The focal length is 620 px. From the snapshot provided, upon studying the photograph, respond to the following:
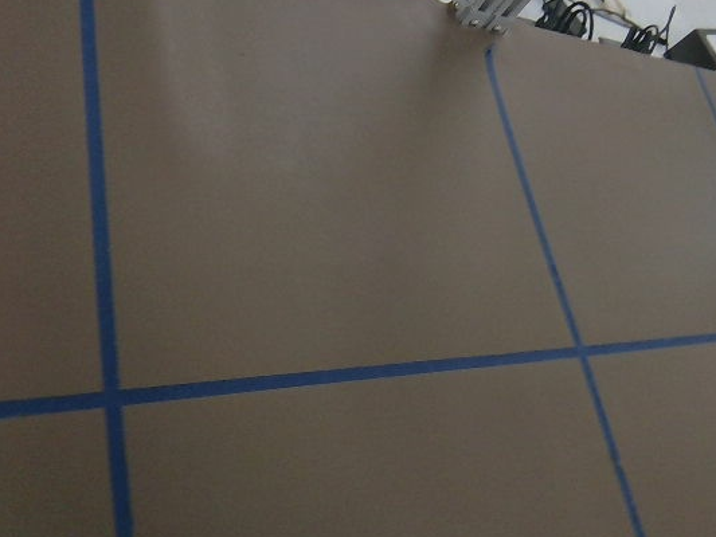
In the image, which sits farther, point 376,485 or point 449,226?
point 449,226

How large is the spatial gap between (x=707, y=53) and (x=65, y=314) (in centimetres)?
108.7

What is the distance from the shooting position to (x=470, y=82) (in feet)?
2.27

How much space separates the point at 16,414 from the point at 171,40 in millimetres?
314

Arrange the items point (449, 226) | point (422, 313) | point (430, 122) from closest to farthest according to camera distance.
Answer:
1. point (422, 313)
2. point (449, 226)
3. point (430, 122)

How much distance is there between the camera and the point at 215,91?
524mm

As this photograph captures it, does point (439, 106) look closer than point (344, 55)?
No

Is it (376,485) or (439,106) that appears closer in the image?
(376,485)

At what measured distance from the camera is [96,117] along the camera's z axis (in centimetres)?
46.4

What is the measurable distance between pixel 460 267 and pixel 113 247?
30.2cm

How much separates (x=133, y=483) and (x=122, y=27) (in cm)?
34.7

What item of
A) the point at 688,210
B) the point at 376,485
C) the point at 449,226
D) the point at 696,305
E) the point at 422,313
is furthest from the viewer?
the point at 688,210

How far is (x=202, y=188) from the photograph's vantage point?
485 mm

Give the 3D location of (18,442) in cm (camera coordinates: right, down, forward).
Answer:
(-19.6, 10.0, 36.8)

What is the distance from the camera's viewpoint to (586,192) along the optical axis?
72.4cm

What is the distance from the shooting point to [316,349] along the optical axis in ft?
1.58

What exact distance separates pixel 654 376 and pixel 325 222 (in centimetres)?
40.2

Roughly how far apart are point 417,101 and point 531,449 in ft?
1.17

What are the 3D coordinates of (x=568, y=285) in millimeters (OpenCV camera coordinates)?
(222, 18, 648)

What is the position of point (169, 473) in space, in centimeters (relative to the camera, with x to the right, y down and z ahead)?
(-11.8, 12.9, 39.9)

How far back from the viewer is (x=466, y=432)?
1.695 feet

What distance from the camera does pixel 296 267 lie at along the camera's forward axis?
499 millimetres

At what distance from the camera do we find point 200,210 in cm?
47.8
